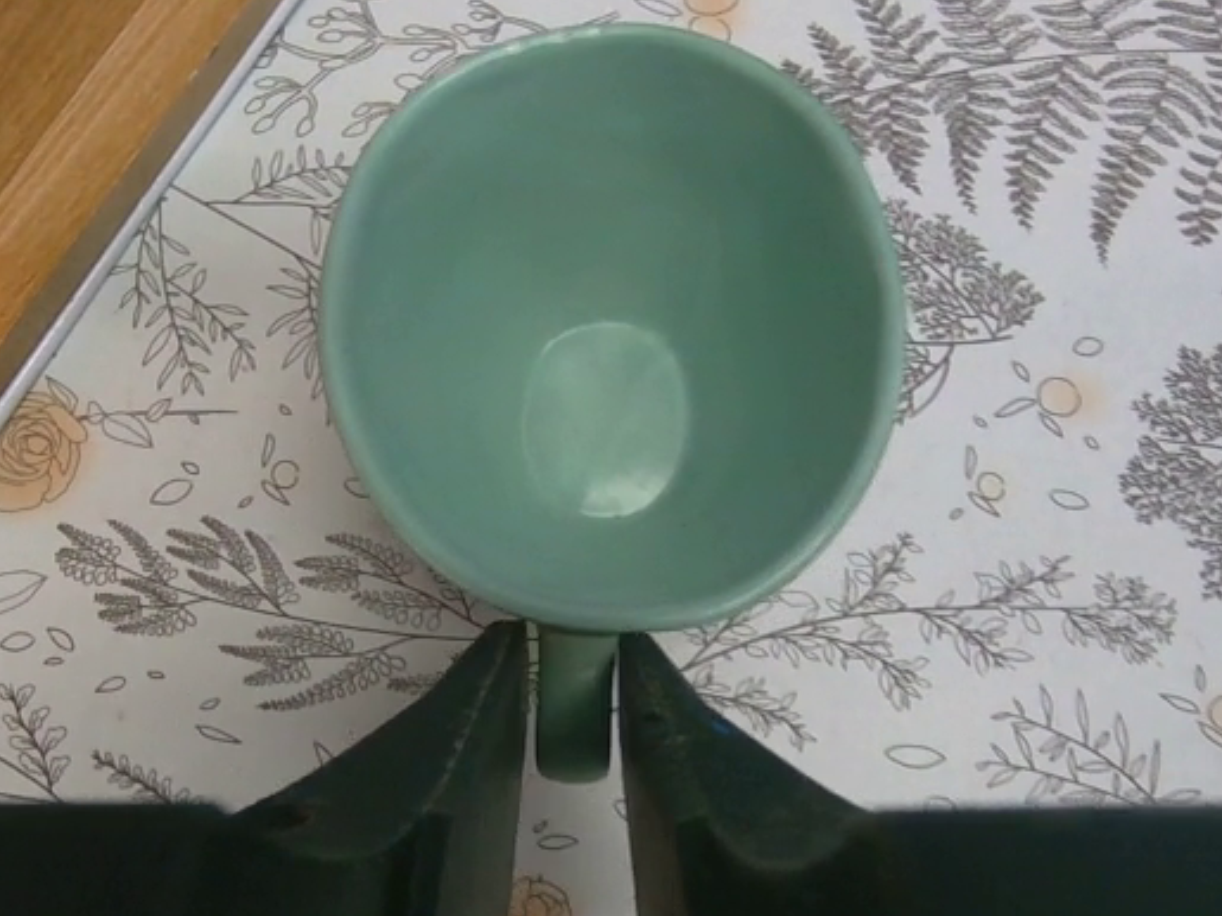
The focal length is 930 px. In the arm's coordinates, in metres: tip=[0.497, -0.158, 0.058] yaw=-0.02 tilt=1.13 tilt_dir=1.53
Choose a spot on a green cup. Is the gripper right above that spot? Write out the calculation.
Green cup: pixel (611, 338)
Where the gripper would land: (570, 650)
Error right in the image ≈ 0.009 m
Error up in the image ≈ 0.067 m
Image right, in the arm's axes = (cos(yaw), sin(yaw)) = (cos(-0.02), sin(-0.02)) = (1.000, -0.020)
Image up, in the arm's axes = (-sin(yaw), cos(yaw)) = (0.020, 1.000)
Move = error right × image right + error up × image up = 0.009 × (1.000, -0.020) + 0.067 × (0.020, 1.000) = (0.010, 0.067) m
Target = tip + move = (0.497, -0.158) + (0.010, 0.067) = (0.507, -0.091) m
Distance to move = √(0.010² + 0.067²) = 0.068 m
Lined up (within 0.02 m)? 0.068 ≥ 0.02, so no
